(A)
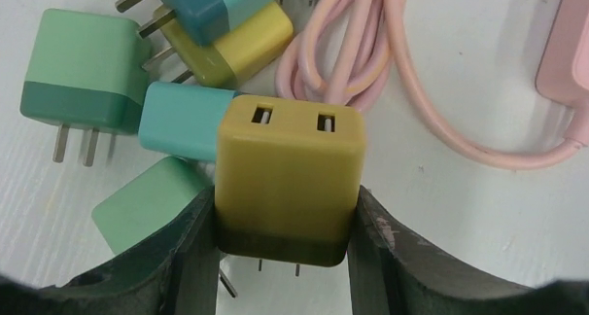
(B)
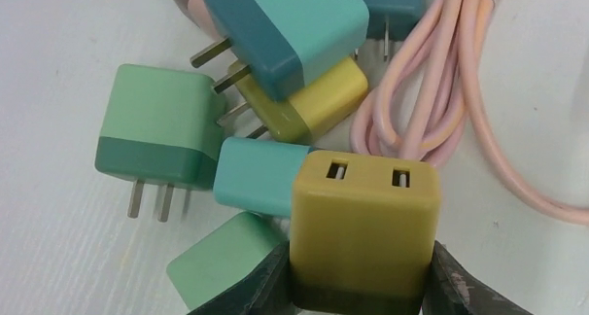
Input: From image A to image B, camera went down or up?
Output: up
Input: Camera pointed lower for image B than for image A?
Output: no
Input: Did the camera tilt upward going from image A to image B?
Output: yes
